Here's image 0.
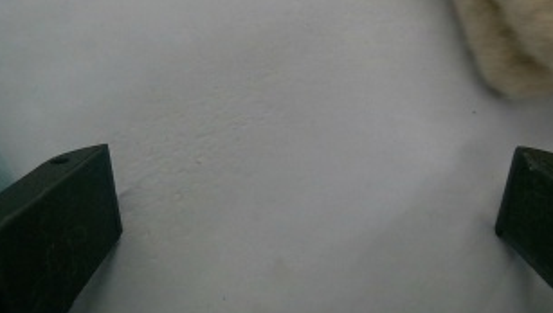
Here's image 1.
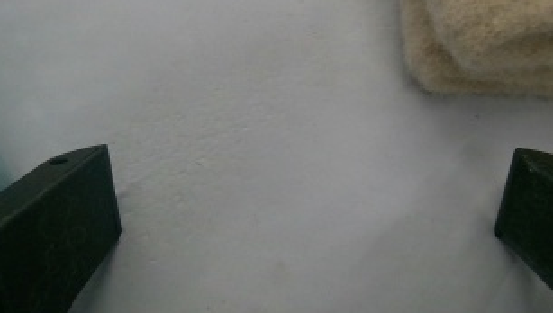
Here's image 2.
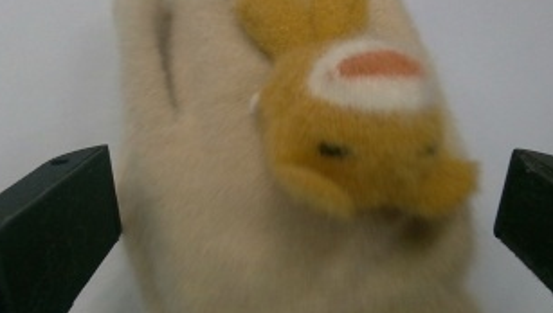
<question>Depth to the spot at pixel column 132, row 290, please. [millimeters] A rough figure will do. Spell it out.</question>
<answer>one hundred nineteen millimetres</answer>
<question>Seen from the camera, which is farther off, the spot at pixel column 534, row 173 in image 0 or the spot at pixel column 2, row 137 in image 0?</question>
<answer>the spot at pixel column 2, row 137 in image 0</answer>
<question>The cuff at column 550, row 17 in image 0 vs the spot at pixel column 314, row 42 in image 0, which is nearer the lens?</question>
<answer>the cuff at column 550, row 17 in image 0</answer>
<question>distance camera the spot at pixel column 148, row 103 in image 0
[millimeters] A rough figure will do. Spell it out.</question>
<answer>one hundred twelve millimetres</answer>
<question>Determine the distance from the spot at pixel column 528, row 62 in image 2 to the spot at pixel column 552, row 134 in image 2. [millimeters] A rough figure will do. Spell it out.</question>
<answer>thirty-two millimetres</answer>
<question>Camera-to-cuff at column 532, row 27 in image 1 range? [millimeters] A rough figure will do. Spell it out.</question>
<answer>eighty-two millimetres</answer>
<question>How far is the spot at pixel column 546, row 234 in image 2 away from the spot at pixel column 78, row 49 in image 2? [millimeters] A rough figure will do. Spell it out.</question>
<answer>one hundred sixty millimetres</answer>
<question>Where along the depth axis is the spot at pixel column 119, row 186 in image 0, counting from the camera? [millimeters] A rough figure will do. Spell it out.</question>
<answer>one hundred one millimetres</answer>
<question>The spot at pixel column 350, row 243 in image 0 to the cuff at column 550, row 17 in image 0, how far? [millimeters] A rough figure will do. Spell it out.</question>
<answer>sixty-nine millimetres</answer>
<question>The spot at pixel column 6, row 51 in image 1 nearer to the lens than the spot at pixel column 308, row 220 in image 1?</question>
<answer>no</answer>
